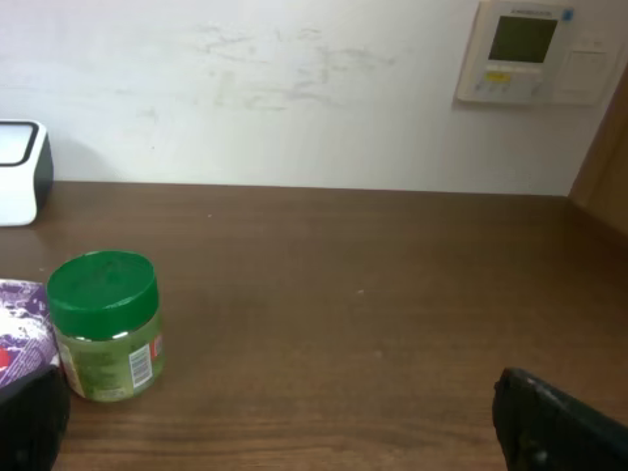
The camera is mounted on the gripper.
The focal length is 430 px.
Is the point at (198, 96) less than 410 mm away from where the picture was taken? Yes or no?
no
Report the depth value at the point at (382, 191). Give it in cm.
67.2 cm
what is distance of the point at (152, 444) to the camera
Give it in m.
0.254 m
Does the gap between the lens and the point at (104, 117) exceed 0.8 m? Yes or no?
no
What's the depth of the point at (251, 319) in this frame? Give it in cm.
36.9 cm
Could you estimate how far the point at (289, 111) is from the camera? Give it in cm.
59.1 cm
